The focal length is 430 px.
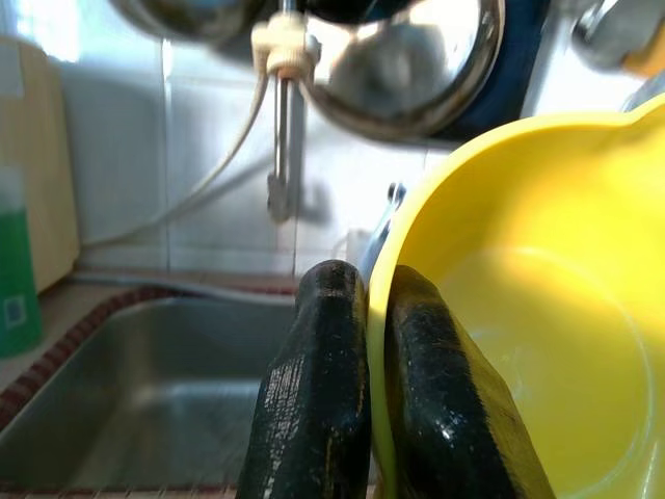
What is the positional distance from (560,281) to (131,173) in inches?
23.71

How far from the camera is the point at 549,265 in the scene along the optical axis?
0.135 m

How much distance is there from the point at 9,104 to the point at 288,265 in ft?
1.288

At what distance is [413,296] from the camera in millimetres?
75

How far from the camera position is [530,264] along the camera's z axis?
0.134 m

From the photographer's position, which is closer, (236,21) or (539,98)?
(236,21)

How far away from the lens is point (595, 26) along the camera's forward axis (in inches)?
22.20

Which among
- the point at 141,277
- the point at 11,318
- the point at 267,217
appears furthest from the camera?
the point at 267,217

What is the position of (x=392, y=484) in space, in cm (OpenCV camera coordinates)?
(0.9, 3.8, 6.5)

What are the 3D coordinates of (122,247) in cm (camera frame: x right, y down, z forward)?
(-32.3, 0.1, 62.1)

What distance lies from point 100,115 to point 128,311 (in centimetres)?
27.5

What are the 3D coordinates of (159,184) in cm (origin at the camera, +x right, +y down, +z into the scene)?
(-25.9, -9.2, 60.5)

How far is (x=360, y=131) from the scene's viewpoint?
0.587 m

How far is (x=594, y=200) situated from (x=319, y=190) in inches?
20.84

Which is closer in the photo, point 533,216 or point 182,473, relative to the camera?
point 533,216

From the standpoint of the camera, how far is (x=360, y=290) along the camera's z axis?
79mm

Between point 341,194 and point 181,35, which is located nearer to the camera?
point 181,35

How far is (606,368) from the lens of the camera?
0.131 meters

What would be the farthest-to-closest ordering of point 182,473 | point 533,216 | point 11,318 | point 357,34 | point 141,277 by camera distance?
point 141,277, point 357,34, point 182,473, point 11,318, point 533,216

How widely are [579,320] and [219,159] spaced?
0.554m

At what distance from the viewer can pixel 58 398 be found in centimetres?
38.7

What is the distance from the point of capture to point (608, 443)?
0.416ft

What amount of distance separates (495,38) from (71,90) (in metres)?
0.569
